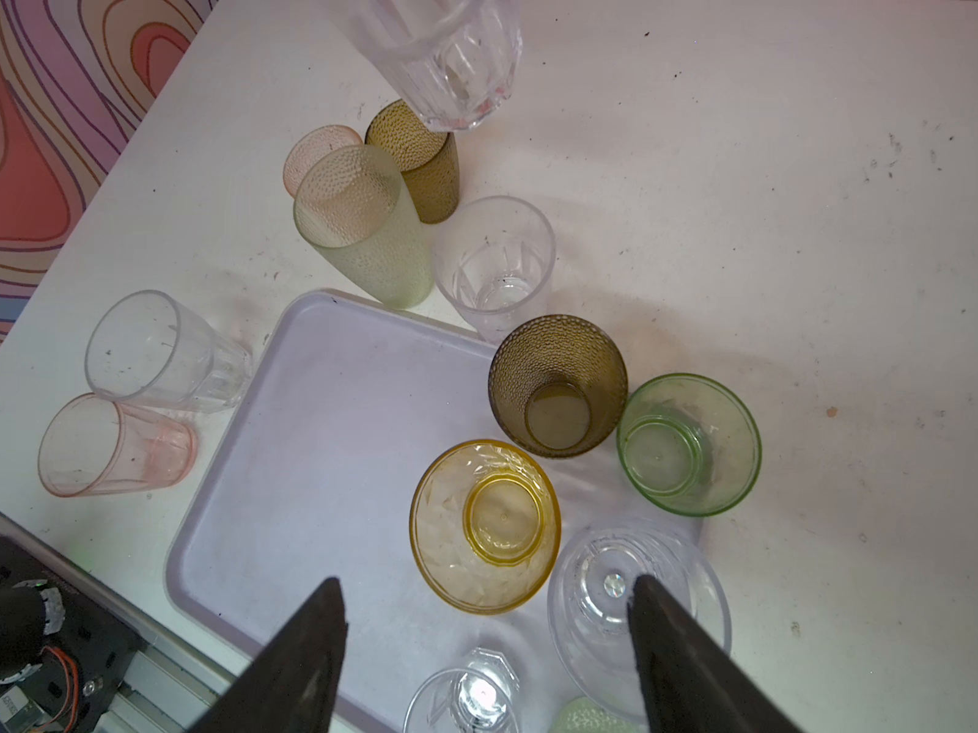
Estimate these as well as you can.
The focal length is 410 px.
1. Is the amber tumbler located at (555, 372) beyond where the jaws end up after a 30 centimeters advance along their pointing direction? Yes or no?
No.
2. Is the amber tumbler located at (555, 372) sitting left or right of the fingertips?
Right.
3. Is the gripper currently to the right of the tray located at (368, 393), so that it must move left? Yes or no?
Yes.
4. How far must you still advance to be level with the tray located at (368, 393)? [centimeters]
24.9 centimeters.
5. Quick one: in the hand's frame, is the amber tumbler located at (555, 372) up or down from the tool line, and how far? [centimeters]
Down: 5.5 centimeters.
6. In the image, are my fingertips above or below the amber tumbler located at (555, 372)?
Below.
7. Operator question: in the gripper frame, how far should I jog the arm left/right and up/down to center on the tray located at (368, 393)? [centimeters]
Left: 9.3 centimeters / down: 9.3 centimeters.
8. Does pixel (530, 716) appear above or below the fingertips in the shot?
Below.
